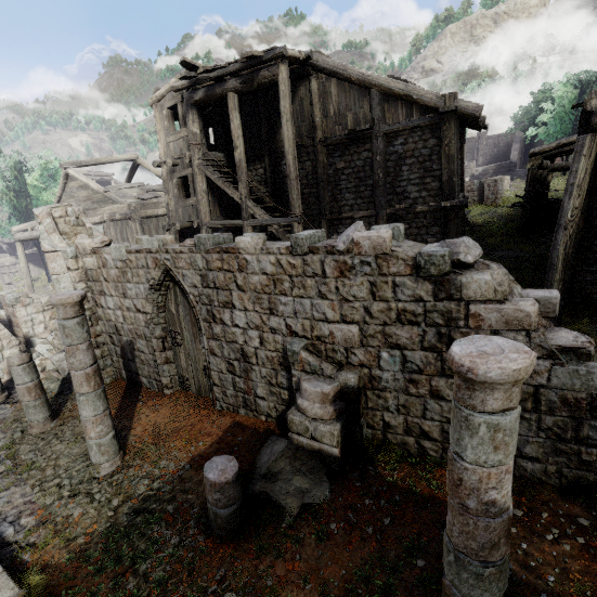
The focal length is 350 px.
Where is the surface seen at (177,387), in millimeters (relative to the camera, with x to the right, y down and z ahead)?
(-3542, 2588, 9828)

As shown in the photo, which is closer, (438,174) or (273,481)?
(273,481)

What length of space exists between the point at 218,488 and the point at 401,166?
1211cm

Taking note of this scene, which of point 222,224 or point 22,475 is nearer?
point 22,475

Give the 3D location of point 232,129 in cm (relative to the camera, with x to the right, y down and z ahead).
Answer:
(-258, -650, 1345)

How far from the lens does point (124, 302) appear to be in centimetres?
966

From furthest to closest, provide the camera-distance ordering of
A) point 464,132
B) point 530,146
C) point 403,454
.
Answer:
point 530,146
point 464,132
point 403,454

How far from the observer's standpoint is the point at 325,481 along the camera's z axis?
5921mm

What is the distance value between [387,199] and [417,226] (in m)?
1.55

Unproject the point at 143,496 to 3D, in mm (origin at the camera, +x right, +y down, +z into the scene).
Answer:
(-2924, 3734, 6271)

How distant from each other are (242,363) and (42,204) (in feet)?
104

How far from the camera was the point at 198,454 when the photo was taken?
282 inches

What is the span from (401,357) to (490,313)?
1.51 metres

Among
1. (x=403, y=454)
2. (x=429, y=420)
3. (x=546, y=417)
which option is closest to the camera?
(x=546, y=417)

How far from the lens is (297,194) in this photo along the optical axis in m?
12.9

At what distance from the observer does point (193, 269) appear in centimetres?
794

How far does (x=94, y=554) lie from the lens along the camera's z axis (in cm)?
522

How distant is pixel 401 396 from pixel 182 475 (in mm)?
4492

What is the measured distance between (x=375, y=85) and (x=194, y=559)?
47.4 feet

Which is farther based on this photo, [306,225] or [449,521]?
[306,225]

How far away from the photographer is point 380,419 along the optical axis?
252 inches

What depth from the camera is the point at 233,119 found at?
13.4 meters

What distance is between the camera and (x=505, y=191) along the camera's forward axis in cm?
3256
